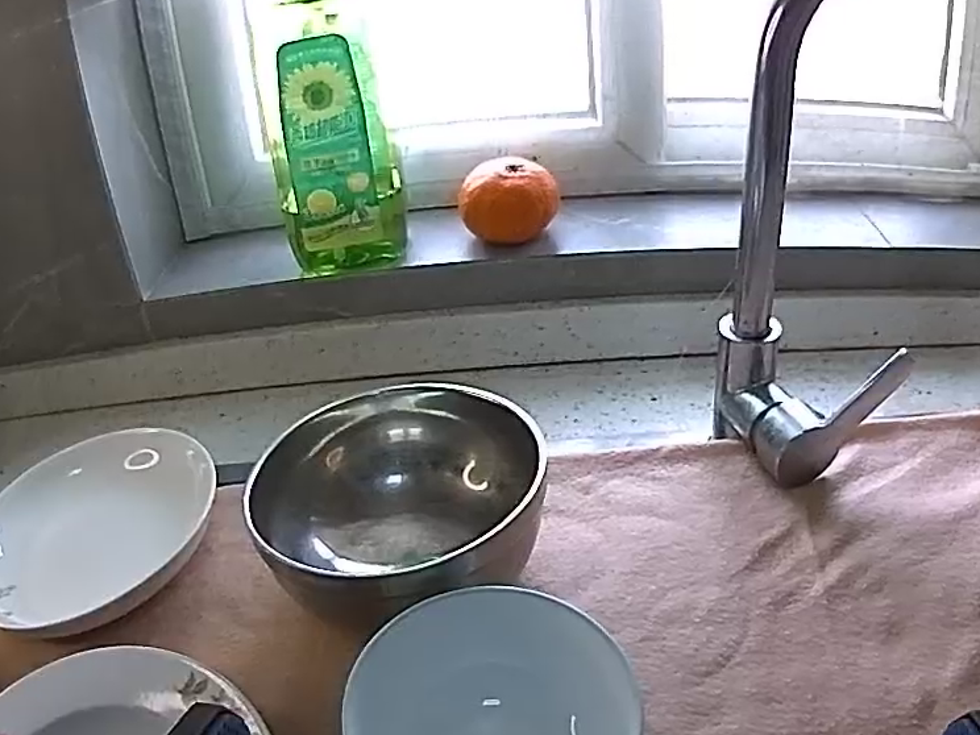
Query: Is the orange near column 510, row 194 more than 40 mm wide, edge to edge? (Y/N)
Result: Y.
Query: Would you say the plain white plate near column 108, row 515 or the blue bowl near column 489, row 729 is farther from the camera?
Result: My answer is the plain white plate.
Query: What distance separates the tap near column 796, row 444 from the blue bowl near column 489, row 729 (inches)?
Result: Just about 9.1 in.
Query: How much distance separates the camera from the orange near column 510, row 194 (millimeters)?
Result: 561 mm.
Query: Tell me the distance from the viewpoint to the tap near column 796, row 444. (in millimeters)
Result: It's about 439 mm away.
